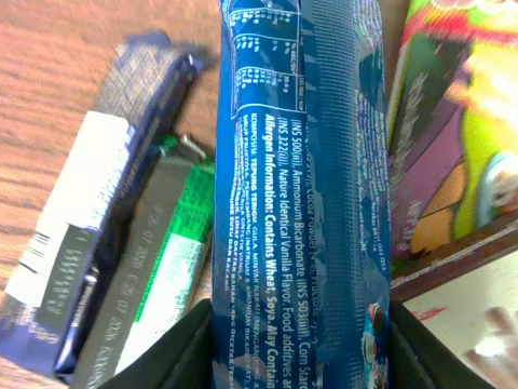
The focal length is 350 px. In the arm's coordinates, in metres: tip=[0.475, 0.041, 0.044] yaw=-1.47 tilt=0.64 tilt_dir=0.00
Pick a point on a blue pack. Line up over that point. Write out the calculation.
Blue pack: pixel (302, 227)
Going straight down, the gripper lands at: (294, 319)
Offset right in the picture ≈ 0.000 m
Offset up in the picture ≈ 0.023 m
Picture right, in the arm's axes = (cos(yaw), sin(yaw)) = (cos(-1.47), sin(-1.47)) = (0.101, -0.995)
Picture up, in the arm's axes = (-sin(yaw), cos(yaw)) = (0.995, 0.101)
Move = offset right * picture right + offset up * picture up = 0.000 * (0.101, -0.995) + 0.023 * (0.995, 0.101) = (0.023, 0.002) m
Goal = tip + move = (0.475, 0.041) + (0.023, 0.002) = (0.498, 0.043) m
Distance to move = sqrt(0.023^2 + 0.002^2) = 0.023 m
Lined up before moving (within 0.02 m)? 0.023 >= 0.02, so no
